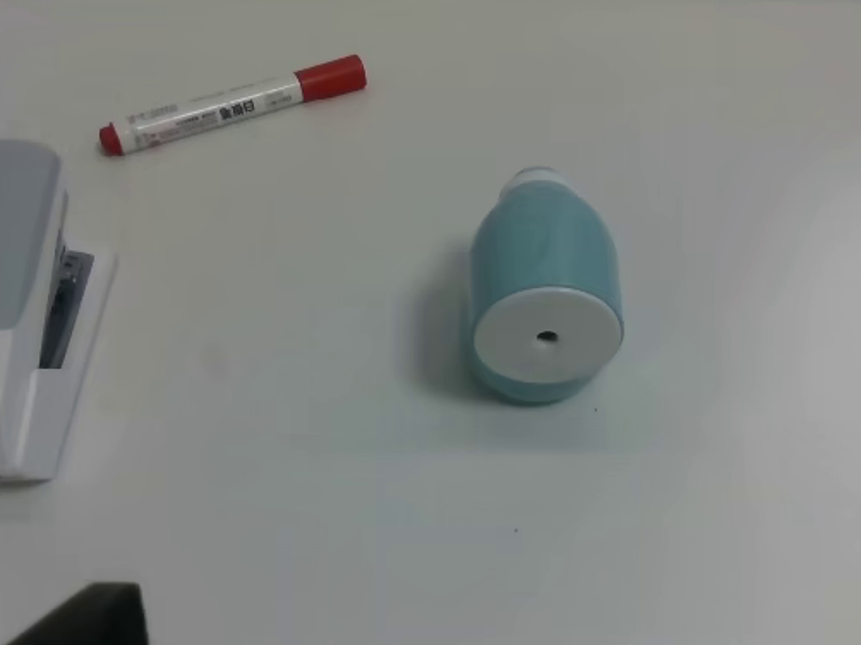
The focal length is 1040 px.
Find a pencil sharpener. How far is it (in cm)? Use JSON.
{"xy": [544, 307], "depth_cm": 40.0}
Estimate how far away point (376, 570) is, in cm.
41.5
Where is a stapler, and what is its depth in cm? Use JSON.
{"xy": [7, 304], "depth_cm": 40.2}
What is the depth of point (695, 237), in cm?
54.1
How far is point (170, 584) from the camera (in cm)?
40.6
